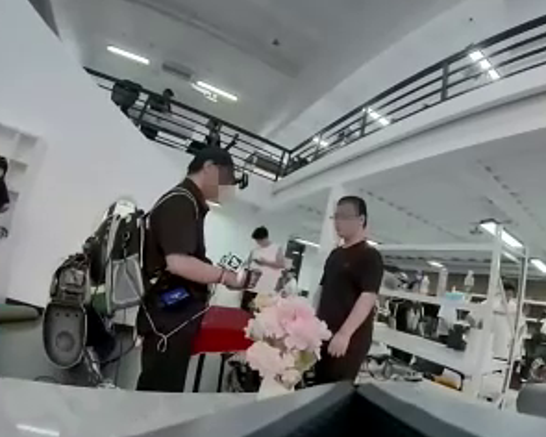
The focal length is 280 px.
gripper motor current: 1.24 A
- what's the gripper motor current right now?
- 1.24 A
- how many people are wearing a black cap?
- there's one person wearing a black cap.
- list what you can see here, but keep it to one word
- people
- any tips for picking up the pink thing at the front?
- gently, by the stems, without crushing petals
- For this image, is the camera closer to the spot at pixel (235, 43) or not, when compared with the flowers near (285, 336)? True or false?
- False.
